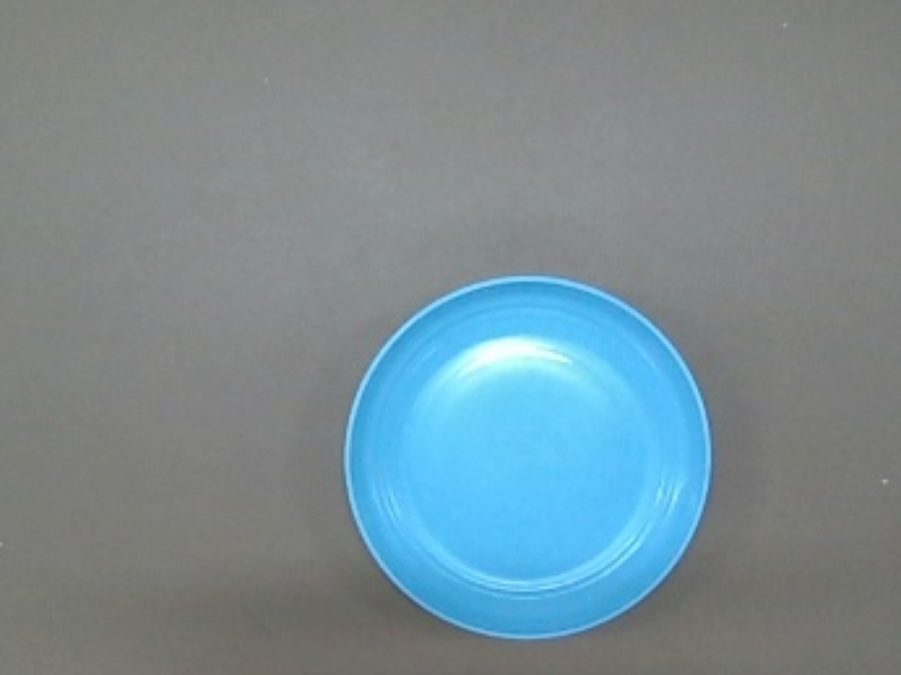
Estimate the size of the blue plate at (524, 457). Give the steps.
Physical span ≈ 19.7 cm
Edges: (399, 587), (656, 329)
Span in the image = √((656 − 399)² + (587 − 329)²) = 364 px
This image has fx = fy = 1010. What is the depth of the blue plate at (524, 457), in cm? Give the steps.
Distance from the camera = focal length × physical span / span in the image = 1010 × 19.7 / 364 = 54.7 cm
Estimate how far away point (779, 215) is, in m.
0.557
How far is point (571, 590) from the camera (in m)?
0.563
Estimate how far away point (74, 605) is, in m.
0.582
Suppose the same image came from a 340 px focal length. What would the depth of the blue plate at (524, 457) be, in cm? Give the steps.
Distance from the camera = focal length × physical span / span in the image = 340 × 19.7 / 364 = 18.4 cm
